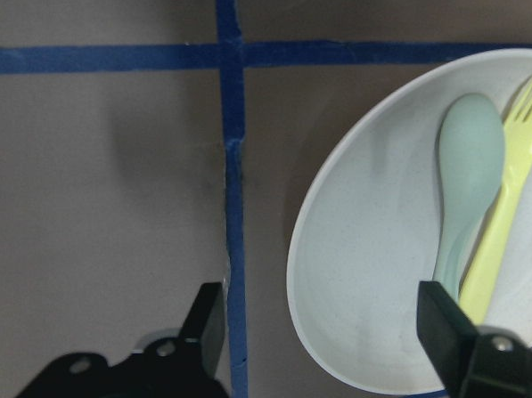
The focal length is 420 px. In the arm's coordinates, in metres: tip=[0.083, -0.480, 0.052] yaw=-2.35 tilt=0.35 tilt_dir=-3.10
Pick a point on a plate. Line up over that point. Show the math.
Plate: pixel (364, 243)
Spot straight below the gripper: (285, 224)
Gap right in the picture ≈ 0.044 m
Gap up in the picture ≈ -0.018 m
Picture right, in the arm's axes = (cos(yaw), sin(yaw)) = (cos(-2.35), sin(-2.35)) = (-0.703, -0.711)
Picture up, in the arm's axes = (-sin(yaw), cos(yaw)) = (0.711, -0.703)
Move = gap right × picture right + gap up × picture up = 0.044 × (-0.703, -0.711) + (-0.018) × (0.711, -0.703) = (-0.044, -0.019) m
Target = tip + move = (0.083, -0.480) + (-0.044, -0.019) = (0.039, -0.499) m
Length of the move = √((-0.044)² + (-0.019)²) = 0.048 m
Already lined up (within 0.02 m)? 0.048 ≥ 0.02, so no
